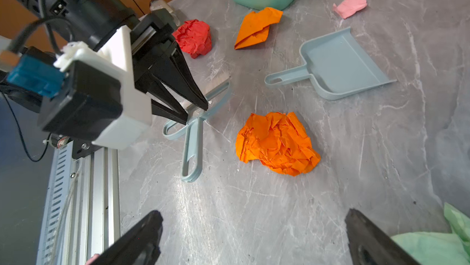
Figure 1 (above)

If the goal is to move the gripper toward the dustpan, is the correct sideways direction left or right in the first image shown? right
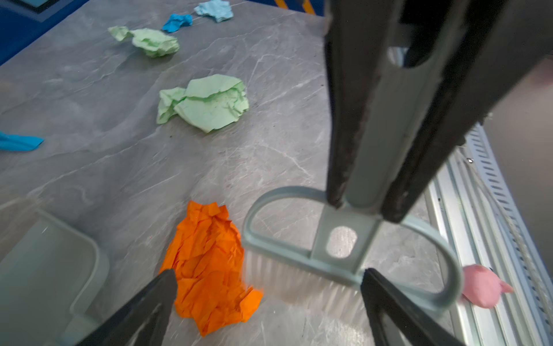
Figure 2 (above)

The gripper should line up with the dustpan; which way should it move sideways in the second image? left
